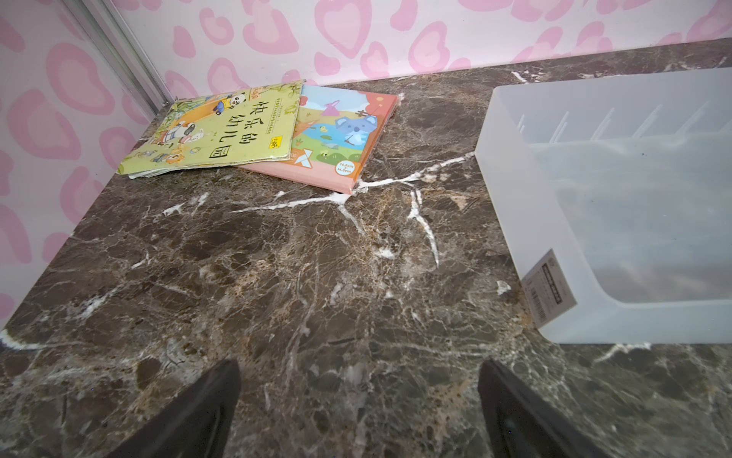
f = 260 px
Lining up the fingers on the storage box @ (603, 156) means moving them twenty-one centimetres to the right and four centimetres up.
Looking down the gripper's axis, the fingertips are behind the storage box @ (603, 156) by sixteen centimetres.
